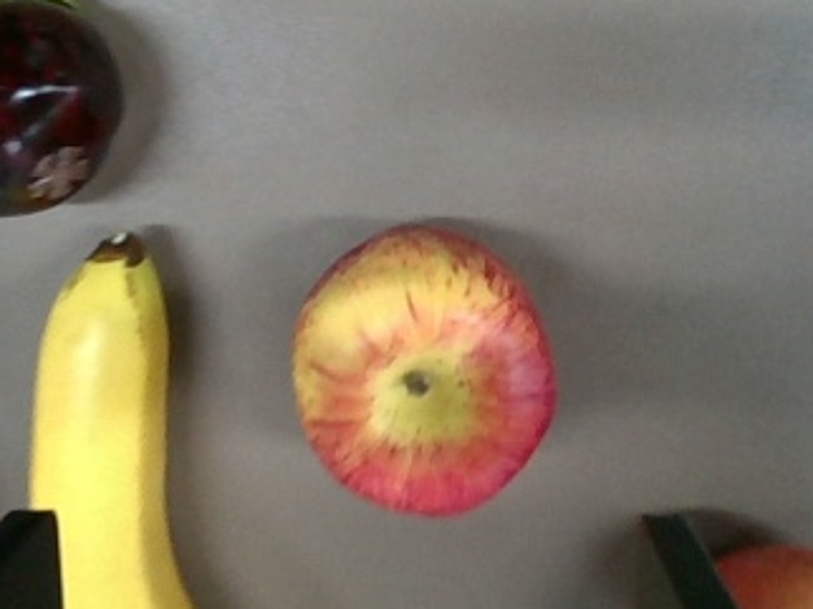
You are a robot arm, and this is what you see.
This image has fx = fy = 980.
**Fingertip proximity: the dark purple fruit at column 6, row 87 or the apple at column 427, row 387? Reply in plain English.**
The apple is the closer one.

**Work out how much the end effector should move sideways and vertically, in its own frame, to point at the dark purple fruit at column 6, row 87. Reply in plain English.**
Go 9.2 cm left and 8.3 cm up.

